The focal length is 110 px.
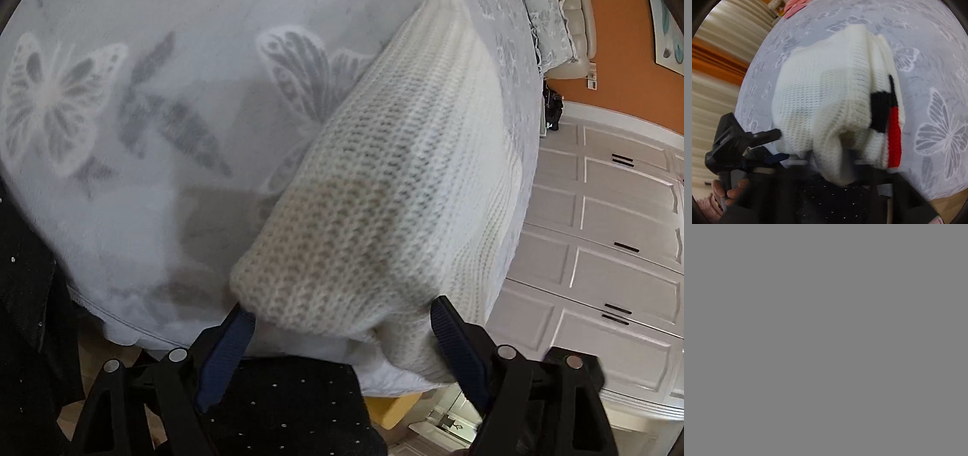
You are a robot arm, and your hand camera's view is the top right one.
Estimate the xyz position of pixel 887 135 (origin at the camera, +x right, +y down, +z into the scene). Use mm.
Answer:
(68, 23, 113)

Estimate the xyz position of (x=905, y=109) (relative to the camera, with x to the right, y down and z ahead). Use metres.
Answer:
(0.116, -0.010, 0.136)

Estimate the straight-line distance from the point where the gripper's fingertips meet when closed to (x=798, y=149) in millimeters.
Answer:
44

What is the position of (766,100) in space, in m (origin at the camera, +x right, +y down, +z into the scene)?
(-0.224, -0.054, 0.327)

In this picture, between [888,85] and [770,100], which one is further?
[770,100]

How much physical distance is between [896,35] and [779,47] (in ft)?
1.677

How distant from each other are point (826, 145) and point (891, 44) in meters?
0.234

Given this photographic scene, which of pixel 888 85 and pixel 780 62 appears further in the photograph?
pixel 780 62

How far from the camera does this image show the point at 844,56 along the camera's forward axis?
12.4 centimetres

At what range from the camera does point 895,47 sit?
0.517 ft

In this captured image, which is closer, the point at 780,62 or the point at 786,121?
the point at 786,121

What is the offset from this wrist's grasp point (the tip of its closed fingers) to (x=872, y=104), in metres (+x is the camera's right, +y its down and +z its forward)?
(0.046, -0.050, -0.014)

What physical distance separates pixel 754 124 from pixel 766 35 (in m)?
1.887

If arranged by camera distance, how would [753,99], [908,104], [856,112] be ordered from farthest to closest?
[753,99]
[908,104]
[856,112]

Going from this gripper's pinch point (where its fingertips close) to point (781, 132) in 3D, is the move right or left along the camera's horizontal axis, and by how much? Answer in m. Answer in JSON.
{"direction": "left", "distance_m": 0.071}

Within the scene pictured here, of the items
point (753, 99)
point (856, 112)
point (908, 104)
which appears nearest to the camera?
point (856, 112)

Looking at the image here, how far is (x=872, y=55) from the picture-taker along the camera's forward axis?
12.3cm

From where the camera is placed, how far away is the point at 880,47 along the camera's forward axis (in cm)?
13.7

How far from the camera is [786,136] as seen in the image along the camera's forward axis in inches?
5.38

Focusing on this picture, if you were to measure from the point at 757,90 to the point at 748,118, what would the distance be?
141mm

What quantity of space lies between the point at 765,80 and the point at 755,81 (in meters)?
0.140

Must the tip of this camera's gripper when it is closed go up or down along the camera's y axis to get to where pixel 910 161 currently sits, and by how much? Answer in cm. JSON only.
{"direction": "down", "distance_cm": 3.2}

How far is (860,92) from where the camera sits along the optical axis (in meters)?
0.108

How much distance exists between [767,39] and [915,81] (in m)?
1.080

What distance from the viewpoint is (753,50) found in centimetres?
109.6

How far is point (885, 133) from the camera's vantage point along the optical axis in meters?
0.112

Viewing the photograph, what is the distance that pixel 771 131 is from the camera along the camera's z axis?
0.135 metres
